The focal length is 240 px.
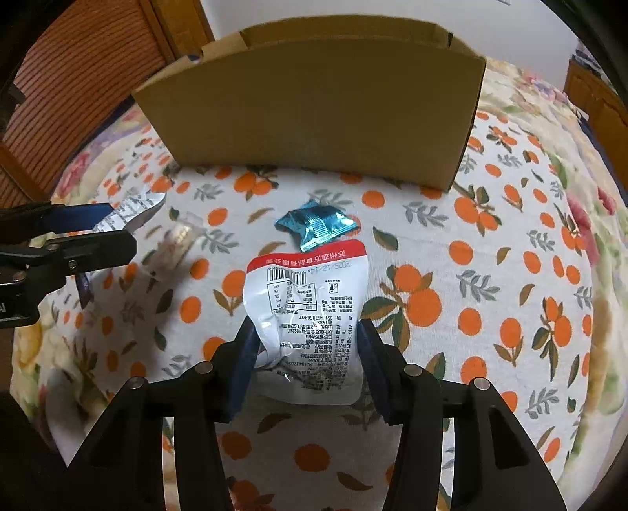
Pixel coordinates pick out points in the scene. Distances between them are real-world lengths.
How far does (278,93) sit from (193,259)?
0.147m

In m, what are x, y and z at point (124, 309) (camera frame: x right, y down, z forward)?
(-0.172, 0.046, 0.176)

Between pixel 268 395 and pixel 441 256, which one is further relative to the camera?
pixel 441 256

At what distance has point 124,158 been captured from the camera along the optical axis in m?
0.330

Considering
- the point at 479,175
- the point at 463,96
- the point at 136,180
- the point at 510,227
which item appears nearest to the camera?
the point at 463,96

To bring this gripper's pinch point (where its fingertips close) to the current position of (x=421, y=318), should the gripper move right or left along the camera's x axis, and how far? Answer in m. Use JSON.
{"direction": "right", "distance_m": 0.071}

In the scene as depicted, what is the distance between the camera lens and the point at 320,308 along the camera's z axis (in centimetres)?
11.1

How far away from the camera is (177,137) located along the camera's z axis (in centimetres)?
21.0

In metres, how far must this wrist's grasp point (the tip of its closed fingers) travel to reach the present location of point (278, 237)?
0.080

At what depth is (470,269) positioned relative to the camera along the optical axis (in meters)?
0.145

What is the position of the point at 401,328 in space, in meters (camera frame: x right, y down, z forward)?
(0.058, 0.042, 0.137)

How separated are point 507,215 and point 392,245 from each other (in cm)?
12.2

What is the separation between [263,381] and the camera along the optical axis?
0.108 m

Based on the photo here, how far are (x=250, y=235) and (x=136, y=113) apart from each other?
544mm

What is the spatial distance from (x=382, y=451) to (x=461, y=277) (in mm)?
125

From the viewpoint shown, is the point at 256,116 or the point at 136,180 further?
the point at 136,180

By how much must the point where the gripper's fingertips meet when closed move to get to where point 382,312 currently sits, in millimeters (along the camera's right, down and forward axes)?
(46, -4, 15)

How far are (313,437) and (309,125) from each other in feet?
0.698

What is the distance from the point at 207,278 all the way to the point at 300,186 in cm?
11.0

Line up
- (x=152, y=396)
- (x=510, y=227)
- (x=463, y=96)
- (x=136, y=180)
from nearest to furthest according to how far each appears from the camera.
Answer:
1. (x=152, y=396)
2. (x=463, y=96)
3. (x=510, y=227)
4. (x=136, y=180)

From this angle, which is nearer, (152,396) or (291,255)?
(152,396)

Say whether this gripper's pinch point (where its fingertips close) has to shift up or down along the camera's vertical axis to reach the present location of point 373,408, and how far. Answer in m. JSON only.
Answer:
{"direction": "down", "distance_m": 0.049}

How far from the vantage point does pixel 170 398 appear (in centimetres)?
6.3

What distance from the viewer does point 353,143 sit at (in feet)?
0.554

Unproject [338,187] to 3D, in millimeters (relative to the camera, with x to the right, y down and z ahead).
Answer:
(26, -62, 198)

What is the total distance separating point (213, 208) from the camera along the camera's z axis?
0.695 feet

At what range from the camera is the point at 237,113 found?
16.7 centimetres
